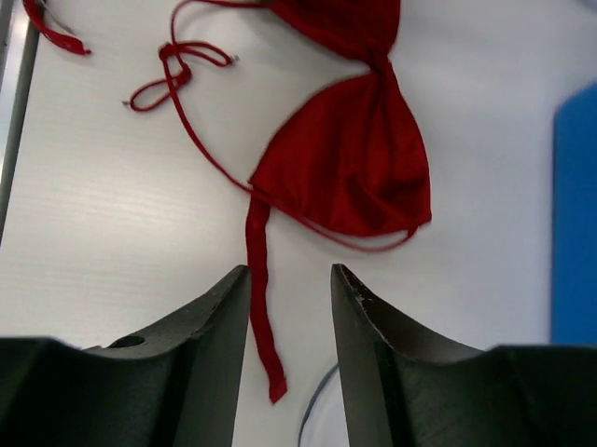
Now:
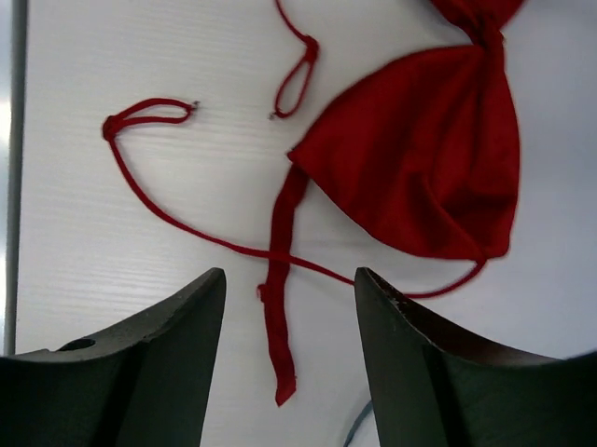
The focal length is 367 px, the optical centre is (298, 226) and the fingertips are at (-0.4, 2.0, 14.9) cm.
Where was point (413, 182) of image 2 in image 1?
[350, 182]
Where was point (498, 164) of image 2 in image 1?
[409, 155]
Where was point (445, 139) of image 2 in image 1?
[366, 144]
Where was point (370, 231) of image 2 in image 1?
[325, 225]
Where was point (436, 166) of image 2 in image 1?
[365, 166]
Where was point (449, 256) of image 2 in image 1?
[388, 231]
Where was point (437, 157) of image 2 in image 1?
[365, 160]
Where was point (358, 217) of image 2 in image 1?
[314, 217]
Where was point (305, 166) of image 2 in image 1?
[263, 187]
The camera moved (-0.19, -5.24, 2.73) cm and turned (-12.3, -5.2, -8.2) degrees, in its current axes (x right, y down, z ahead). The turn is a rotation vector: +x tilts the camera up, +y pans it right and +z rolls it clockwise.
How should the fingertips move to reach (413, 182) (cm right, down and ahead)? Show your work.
Match in image 1: (350, 182)
Lens distortion: small
Corrected for the turn = (350, 182) rotated by (12.3, 5.2, 8.2) degrees = (400, 108)
Disparity in y = 108 - 182 = -74 px
Pixels from centre = 108 - 226 = -118 px
Depth = (focal length × move down - pixels from centre × move ahead) / disparity = (367 × (-5.24) - (-118) × 2.73) / (-74) = (-1923.08 - (-322.14)) / (-74) = -1600.94 / (-74) = 21.6 cm
Right of the camera = (x - centre x) × depth / focal length = (413 - 298) × 21.6 / 367 = 6.8 cm
Down from the camera = (y - centre y) × depth / focal length = (182 - 226) × 21.6 / 367 = -2.6 cm
Offset = (right, down, depth) - fingertips = (6.8, -2.6, 21.6) - (-0.4, 2.0, 14.9) = (7.2, -4.6, 6.7) cm
Between the fingers? no
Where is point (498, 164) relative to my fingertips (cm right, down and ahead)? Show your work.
Match in image 1: (409, 155)
Lens distortion: small
Corrected for the turn = (409, 155) rotated by (12.3, 5.2, 8.2) degrees = (471, 86)
Disparity in y = 86 - 164 = -78 px
Pixels from centre = 86 - 226 = -140 px
Depth = (focal length × move down - pixels from centre × move ahead) / disparity = (367 × (-5.24) - (-140) × 2.73) / (-78) = (-1923.08 - (-382.2)) / (-78) = -1540.88 / (-78) = 19.8 cm
Right of the camera ≈ 11.0 cm
Down from the camera ≈ -3.4 cm
Offset = (right, down, depth) - fingertips = (11.0, -3.4, 19.8) - (-0.4, 2.0, 14.9) = (11.4, -5.4, 4.9) cm
Between the fingers? no
